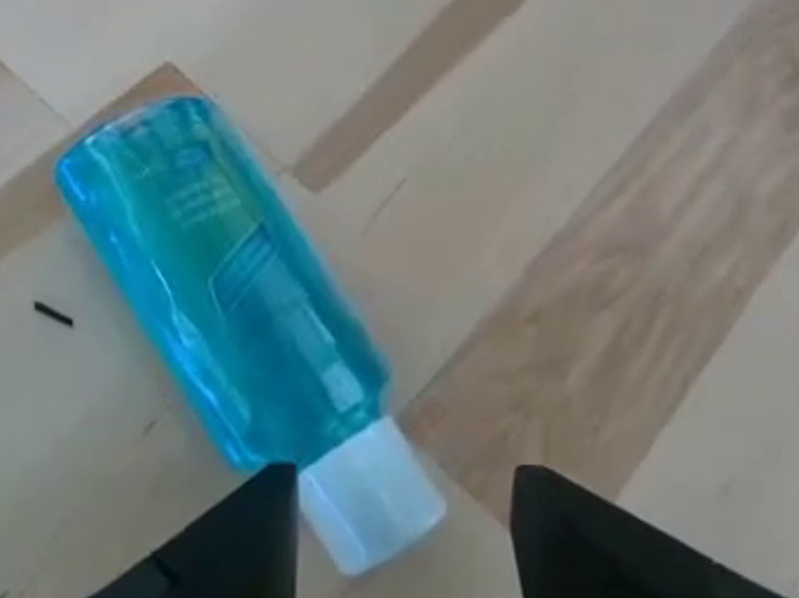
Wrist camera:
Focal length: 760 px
If air were blown at the blue bottle at 223,281 from the outside inward toward the photo's middle, which way would the blue bottle at 223,281 be pushed, left or right?
right
Which edge of the photo, left or right, is the blue bottle at 223,281 farther from?
right
